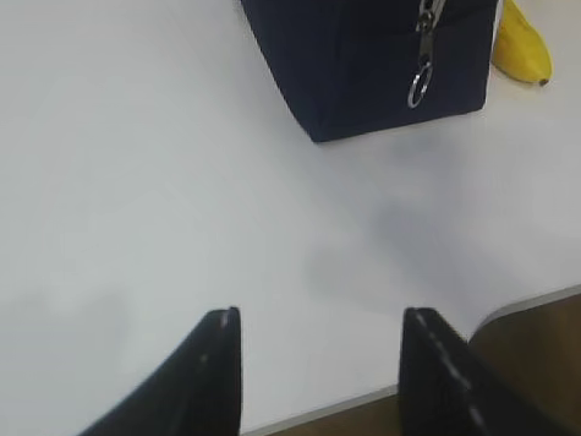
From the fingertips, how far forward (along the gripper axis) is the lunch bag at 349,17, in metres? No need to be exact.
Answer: About 0.27 m, forward only.
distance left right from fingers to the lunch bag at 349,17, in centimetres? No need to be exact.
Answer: For the lunch bag at 349,17: 2 cm right.
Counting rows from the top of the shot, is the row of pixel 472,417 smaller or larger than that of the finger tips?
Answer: The row number is larger for pixel 472,417.
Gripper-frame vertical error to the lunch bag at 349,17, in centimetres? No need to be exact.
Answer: Shift 4 cm up.
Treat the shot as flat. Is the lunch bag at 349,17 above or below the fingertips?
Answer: In the shot, the lunch bag at 349,17 is above the fingertips.
